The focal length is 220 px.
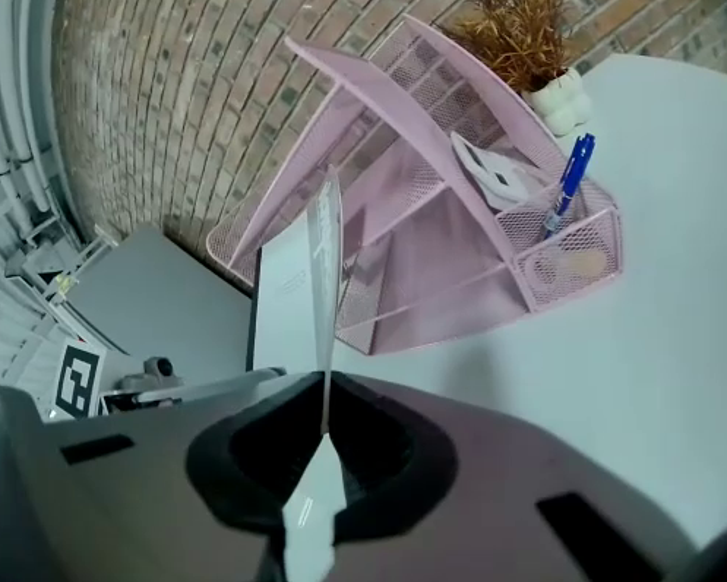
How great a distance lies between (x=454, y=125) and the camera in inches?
15.04

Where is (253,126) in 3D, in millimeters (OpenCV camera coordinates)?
(-269, -419, 424)

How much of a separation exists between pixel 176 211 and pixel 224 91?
577mm

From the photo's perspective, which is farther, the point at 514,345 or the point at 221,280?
the point at 221,280

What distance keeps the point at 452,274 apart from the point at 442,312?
0.10 m

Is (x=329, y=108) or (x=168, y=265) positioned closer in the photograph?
(x=329, y=108)

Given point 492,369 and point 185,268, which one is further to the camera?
point 185,268

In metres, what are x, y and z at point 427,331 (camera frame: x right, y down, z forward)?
(0.082, 0.051, 0.281)

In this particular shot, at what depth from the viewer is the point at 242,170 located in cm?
52.5

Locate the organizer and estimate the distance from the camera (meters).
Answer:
(446, 173), 0.112 meters

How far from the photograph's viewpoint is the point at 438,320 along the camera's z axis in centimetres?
27.6

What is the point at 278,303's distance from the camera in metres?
0.17

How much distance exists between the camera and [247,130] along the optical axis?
1.422 ft

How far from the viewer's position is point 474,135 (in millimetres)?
391

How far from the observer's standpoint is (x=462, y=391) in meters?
0.21

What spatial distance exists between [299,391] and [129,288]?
3.163ft

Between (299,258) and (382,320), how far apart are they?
8.40 inches

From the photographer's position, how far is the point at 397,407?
79mm
